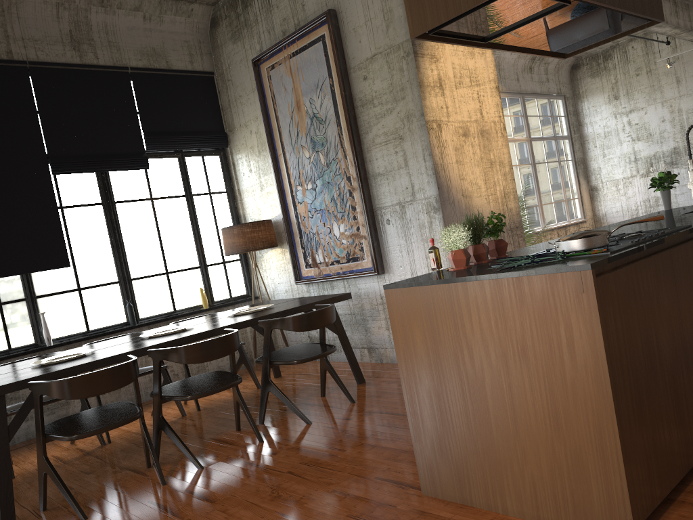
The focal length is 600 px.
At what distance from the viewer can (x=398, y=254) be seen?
692 centimetres

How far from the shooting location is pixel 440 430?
11.0ft

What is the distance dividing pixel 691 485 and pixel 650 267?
115 centimetres

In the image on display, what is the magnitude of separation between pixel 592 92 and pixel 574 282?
15.3 m

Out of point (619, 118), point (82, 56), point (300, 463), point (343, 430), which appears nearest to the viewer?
point (300, 463)

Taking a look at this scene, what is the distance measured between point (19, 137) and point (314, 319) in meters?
4.44

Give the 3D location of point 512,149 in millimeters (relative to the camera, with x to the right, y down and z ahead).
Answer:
(3958, -3097, 14290)

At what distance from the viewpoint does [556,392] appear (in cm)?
277

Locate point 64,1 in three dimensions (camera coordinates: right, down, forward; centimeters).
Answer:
(-350, -345, 745)

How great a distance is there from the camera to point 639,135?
15.3 metres

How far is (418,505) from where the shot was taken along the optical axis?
11.2ft

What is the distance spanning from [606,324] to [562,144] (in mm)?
14604

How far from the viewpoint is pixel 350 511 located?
350cm

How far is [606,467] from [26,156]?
7085 millimetres

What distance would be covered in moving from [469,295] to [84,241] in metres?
6.06

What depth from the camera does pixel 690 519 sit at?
2.75 m

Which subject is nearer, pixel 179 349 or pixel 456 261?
pixel 456 261

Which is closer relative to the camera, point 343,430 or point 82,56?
point 343,430

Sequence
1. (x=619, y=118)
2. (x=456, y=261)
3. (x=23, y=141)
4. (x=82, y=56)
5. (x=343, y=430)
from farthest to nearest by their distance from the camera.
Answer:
(x=619, y=118) → (x=82, y=56) → (x=23, y=141) → (x=343, y=430) → (x=456, y=261)

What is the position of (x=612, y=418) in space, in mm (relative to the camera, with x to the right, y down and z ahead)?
(1151, 599, 2591)

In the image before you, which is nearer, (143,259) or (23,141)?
(23,141)

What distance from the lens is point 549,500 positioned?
9.52ft

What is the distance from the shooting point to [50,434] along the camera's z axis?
4303 mm
